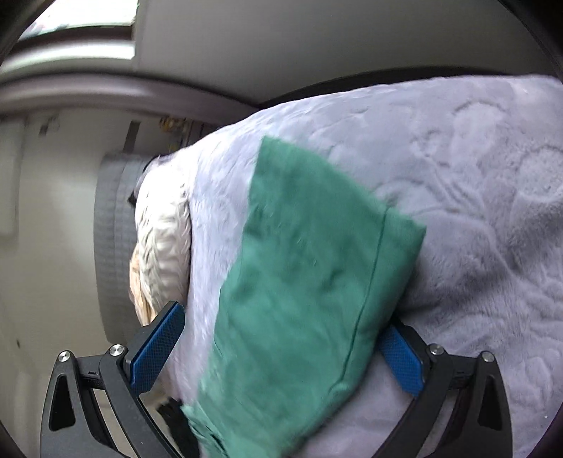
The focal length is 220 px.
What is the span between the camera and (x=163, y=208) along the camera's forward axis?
0.35 meters

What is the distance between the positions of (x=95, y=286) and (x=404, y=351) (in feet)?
6.75

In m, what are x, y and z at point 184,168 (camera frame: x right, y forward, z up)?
(-0.197, 0.405, 0.124)

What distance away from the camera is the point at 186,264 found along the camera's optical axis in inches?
15.65

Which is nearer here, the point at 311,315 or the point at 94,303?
the point at 311,315

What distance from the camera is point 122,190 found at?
3.911 ft

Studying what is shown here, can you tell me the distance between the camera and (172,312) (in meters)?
0.10

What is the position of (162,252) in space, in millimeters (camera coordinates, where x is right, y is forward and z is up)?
(-218, 357, -41)

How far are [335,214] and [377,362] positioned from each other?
0.09 meters

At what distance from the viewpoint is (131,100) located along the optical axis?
0.94m

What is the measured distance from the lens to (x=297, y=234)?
135mm

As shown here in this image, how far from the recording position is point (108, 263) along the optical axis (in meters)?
1.27

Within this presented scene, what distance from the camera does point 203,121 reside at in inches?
49.32

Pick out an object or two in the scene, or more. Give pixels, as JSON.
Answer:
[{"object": "bedspread", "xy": [477, 176]}]

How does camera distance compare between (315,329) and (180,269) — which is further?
(180,269)

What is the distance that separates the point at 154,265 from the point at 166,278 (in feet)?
0.12

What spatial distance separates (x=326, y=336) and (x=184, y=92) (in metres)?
1.44

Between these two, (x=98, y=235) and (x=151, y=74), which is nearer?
(x=151, y=74)
